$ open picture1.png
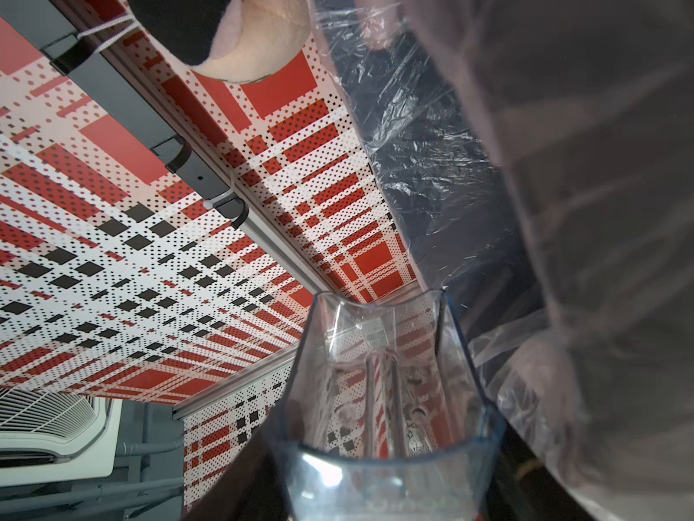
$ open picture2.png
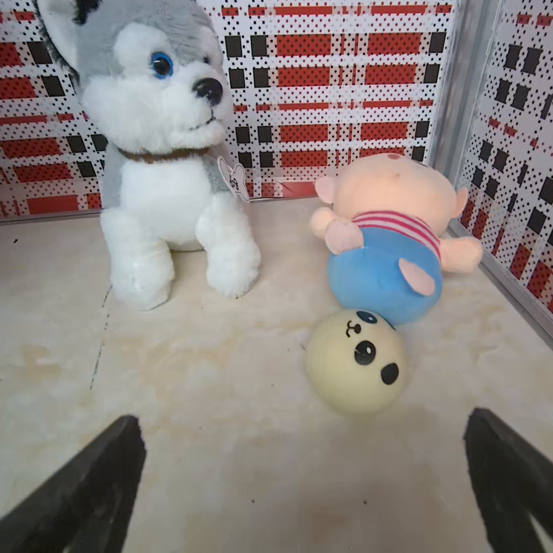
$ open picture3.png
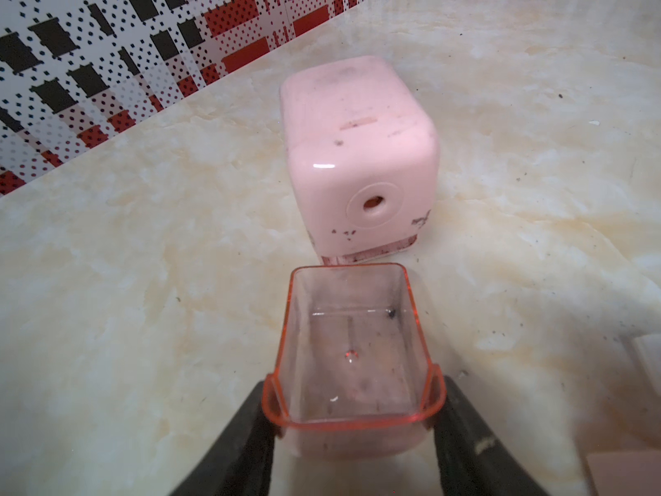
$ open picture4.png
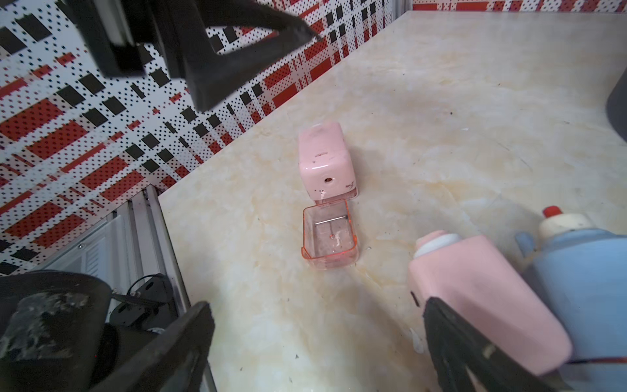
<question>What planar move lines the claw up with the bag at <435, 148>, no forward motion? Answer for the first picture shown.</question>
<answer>Right 41mm, up 55mm.</answer>
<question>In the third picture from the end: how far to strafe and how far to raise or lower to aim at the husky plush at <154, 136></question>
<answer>Left 109mm, up 48mm.</answer>
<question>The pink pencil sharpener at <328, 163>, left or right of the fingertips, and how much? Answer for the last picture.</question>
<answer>Right 10mm.</answer>
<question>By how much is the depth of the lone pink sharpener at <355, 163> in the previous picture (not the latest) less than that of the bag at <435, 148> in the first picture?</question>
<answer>140mm.</answer>
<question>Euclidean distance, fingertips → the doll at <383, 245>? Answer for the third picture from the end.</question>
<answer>173mm.</answer>
